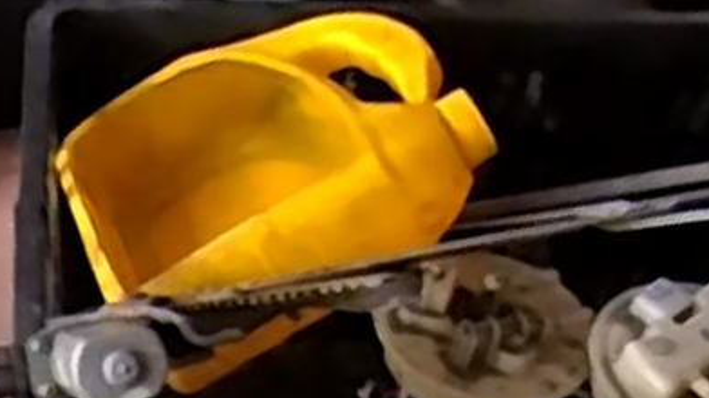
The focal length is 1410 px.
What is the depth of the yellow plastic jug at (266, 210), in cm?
81.8
